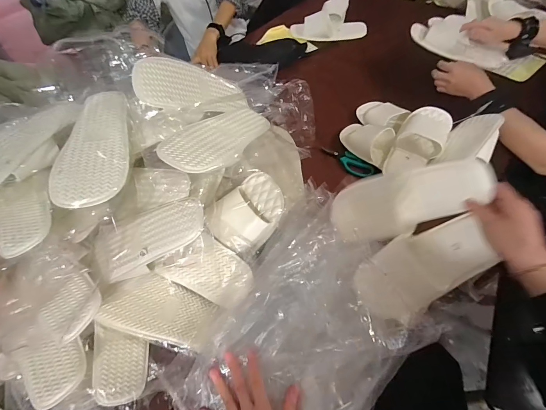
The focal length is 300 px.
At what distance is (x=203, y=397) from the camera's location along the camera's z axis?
0.46 metres

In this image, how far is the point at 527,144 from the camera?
0.67m

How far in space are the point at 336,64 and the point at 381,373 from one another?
34.84 inches

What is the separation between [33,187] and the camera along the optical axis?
45.3 cm

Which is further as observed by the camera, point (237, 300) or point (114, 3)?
point (114, 3)

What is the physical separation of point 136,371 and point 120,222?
239mm

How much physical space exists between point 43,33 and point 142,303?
2.37m

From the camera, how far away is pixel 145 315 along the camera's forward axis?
0.48m

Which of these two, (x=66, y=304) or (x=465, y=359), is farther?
(x=465, y=359)

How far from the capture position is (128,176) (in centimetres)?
45.7

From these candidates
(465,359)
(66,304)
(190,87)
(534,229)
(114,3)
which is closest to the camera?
(534,229)

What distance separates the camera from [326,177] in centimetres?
70.0

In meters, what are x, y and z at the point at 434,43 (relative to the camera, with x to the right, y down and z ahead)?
(0.438, -0.439, 0.806)

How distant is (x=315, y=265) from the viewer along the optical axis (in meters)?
0.52

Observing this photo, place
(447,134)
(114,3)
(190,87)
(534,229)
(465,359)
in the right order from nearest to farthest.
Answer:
(534,229) → (190,87) → (447,134) → (465,359) → (114,3)

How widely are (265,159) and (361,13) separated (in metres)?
0.87

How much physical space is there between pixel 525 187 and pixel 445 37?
1.493ft

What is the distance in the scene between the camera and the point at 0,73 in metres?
1.54

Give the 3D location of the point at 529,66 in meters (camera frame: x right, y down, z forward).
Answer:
(0.764, -0.411, 0.884)

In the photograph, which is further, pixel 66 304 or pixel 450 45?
pixel 450 45

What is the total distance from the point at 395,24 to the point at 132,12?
0.91 metres

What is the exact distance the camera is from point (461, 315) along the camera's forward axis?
3.912 ft

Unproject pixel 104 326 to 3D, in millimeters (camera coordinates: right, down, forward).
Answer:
(-270, 195, 474)
